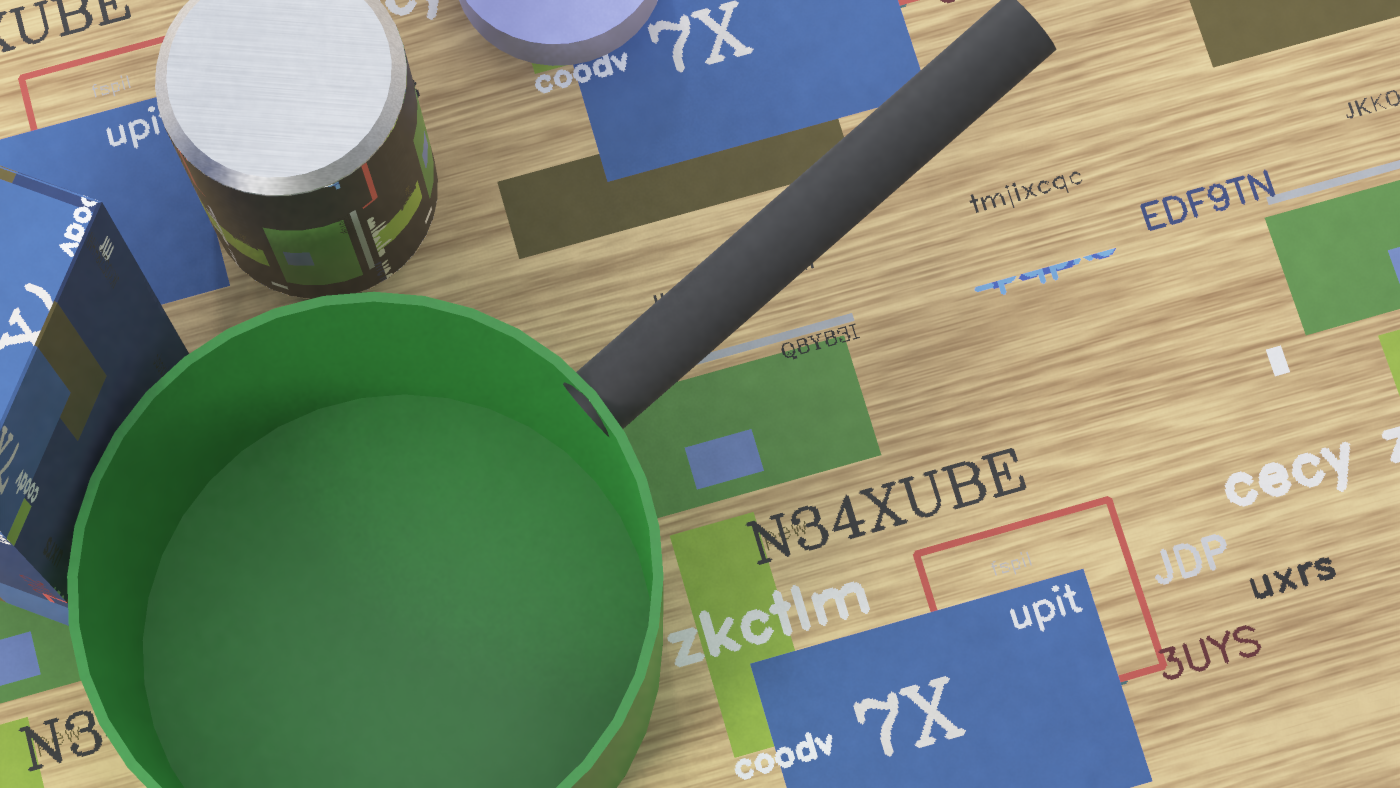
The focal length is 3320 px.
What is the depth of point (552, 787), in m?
1.02
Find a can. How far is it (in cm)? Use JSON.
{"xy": [300, 138], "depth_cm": 96.5}
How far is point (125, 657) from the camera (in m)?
1.00
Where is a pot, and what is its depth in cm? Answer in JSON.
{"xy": [435, 510], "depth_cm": 104.3}
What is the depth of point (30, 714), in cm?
103.2
